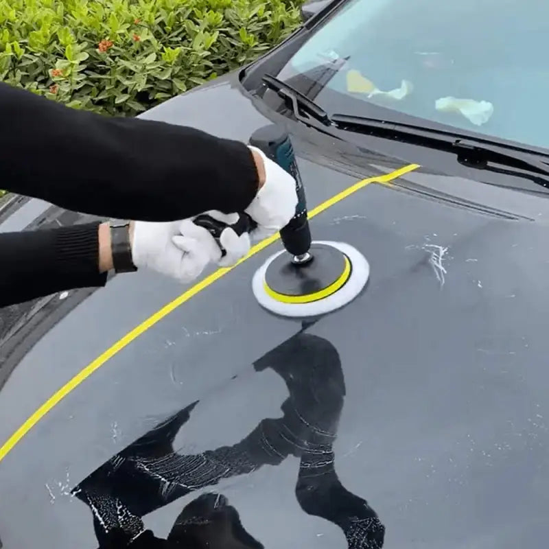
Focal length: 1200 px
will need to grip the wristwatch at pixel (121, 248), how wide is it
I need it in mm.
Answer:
27 millimetres
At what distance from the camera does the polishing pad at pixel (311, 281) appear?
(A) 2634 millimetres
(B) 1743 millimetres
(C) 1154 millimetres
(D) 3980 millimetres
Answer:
B
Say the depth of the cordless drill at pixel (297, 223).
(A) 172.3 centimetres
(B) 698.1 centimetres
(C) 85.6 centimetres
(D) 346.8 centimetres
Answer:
A
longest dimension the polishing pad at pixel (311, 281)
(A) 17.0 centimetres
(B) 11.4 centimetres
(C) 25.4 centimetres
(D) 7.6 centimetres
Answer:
A
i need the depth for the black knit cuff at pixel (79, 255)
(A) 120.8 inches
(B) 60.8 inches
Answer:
B
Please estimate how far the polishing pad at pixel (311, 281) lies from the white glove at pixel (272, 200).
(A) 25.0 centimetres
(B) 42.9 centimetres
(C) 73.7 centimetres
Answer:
A
